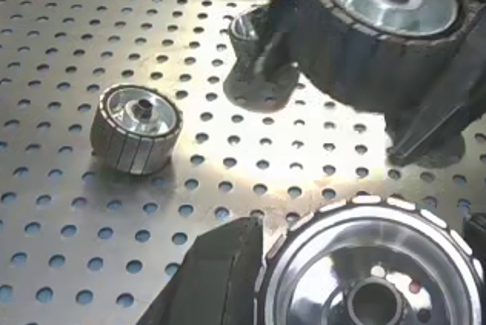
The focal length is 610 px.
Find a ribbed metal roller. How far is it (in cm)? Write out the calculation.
Pixel: (137, 122)
Endpoints: (95, 117), (174, 143)
Size in pixels = sqrt((174 - 95)^2 + (143 - 117)^2) = 83 px
Actual size ≈ 3.3 cm
Distance = focal length * actual size / size in pixels = 610 * 3.3 / 83 = 24.3 cm
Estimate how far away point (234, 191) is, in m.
0.260
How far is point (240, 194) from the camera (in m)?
0.259
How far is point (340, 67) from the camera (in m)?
0.128
